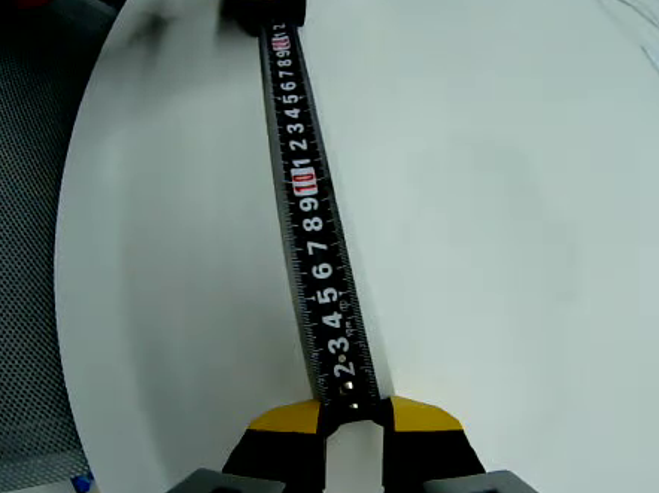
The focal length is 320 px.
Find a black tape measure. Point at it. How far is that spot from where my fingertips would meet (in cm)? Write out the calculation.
Where the fingertips would meet: pixel (365, 386), depth ≈ 12.5 cm
Black tape measure: pixel (316, 253), depth ≈ 12.0 cm
Ahead = object depth - fingertip depth = 12.0 - 12.5 = -0.5 cm
Right of the fingertips ≈ -1.9 cm
Down from the fingertips ≈ -5.8 cm
Distance = sqrt(ahead^2 + right^2 + down^2) = sqrt((-0.5)^2 + (-1.9)^2 + (-5.8)^2) = 6.1 cm
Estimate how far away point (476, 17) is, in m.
0.18
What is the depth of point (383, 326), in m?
0.13
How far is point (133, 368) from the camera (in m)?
0.12
